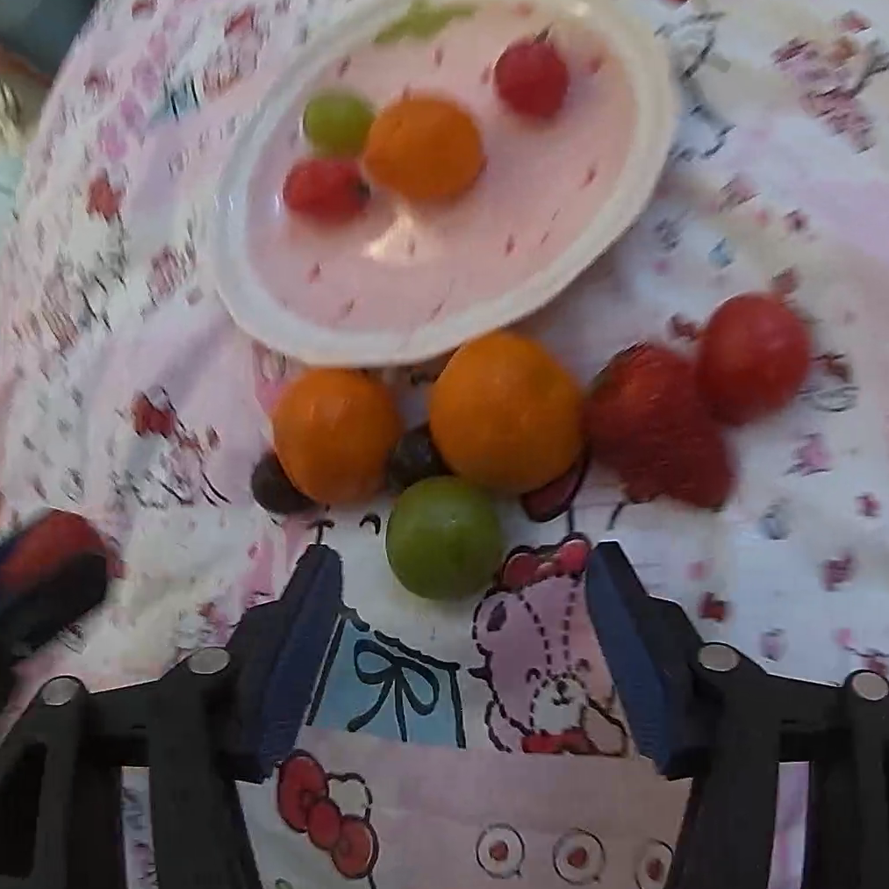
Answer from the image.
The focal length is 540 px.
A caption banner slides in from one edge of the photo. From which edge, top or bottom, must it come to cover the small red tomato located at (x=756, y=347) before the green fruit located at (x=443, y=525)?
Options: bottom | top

top

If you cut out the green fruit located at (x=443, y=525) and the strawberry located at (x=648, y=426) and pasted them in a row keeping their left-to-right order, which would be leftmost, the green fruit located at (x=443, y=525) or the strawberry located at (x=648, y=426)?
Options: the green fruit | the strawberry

the green fruit

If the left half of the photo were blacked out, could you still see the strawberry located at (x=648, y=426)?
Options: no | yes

yes

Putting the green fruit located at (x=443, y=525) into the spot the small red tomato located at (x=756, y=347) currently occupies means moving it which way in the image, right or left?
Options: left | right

right

